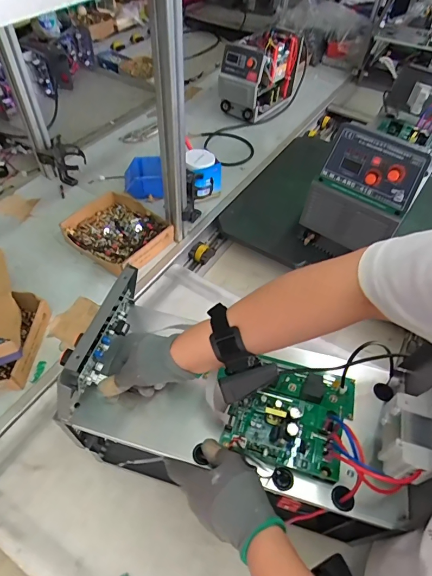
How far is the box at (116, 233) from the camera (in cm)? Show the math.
Edge pixels: (83, 207), (153, 259)
True size ≈ 21.8 cm
Apparent size = √((153 − 83)² + (259 − 207)²) = 87 px
Focal length ≈ 370 px
Distance from the camera = focal length × true size / apparent size = 370 × 21.8 / 87 = 92.7 cm
